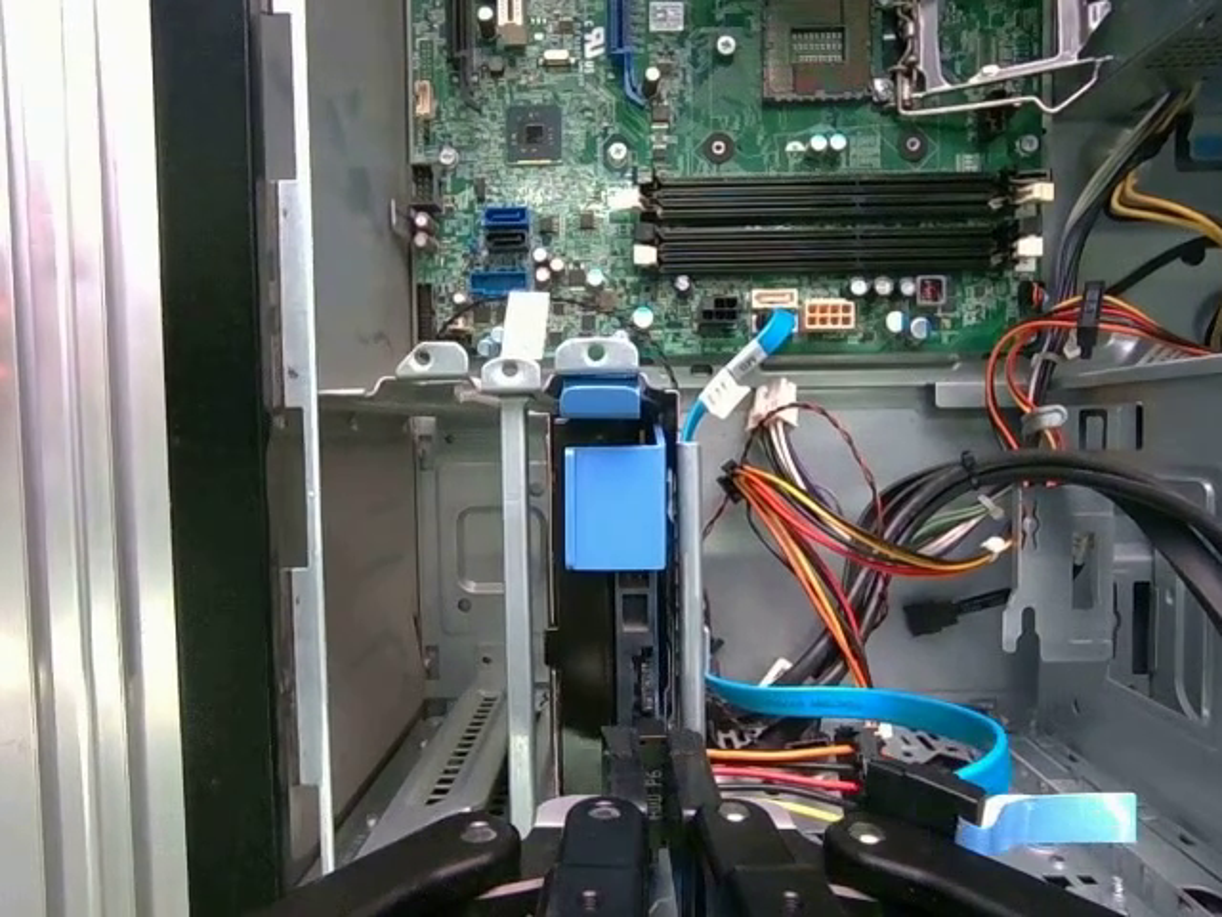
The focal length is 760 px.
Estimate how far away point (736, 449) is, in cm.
30.5
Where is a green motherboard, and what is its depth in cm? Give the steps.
Position in the image: (554, 106)
Edges: (413, 180), (1005, 180)
Size in pixels = 1005 - 413 = 592 px
Real size ≈ 22.4 cm
Depth = focal length · real size / size in pixels = 760 · 22.4 / 592 = 28.8 cm
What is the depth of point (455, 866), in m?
0.094
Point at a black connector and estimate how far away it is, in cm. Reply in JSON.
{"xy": [936, 616], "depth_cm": 30.8}
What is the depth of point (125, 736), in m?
0.145
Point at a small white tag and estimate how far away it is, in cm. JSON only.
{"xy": [524, 314], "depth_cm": 23.9}
